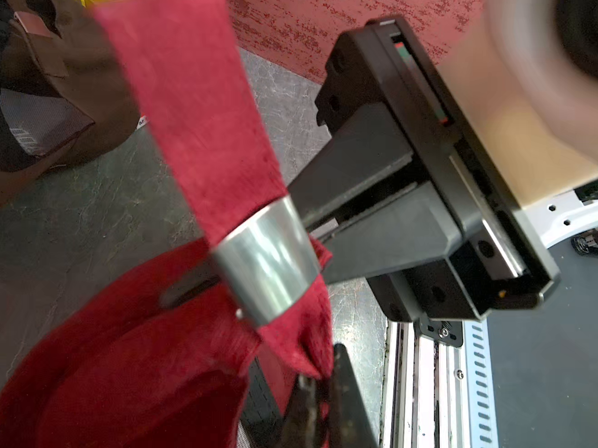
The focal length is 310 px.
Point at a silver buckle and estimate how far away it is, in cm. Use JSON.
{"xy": [267, 266], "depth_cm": 6.8}
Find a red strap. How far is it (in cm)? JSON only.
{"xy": [192, 105], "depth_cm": 5.8}
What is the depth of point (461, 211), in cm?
9.9
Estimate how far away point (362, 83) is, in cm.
10.8
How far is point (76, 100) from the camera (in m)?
0.263
